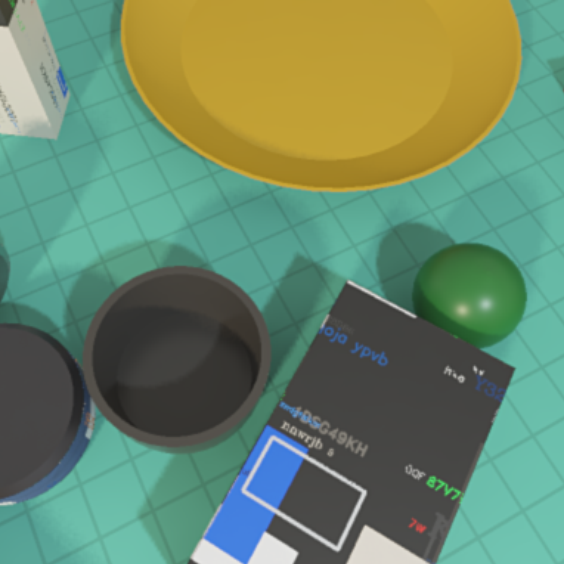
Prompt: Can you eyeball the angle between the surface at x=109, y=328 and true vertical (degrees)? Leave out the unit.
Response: 2

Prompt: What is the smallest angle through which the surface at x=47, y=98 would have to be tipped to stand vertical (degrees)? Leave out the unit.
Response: 1

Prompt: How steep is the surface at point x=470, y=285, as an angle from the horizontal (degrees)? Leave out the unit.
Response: 22

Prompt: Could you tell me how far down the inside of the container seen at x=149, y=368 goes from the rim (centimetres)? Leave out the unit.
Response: 4.6

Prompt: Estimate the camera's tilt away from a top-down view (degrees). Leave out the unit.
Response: 24

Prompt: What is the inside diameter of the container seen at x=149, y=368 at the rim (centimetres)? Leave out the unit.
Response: 7.9

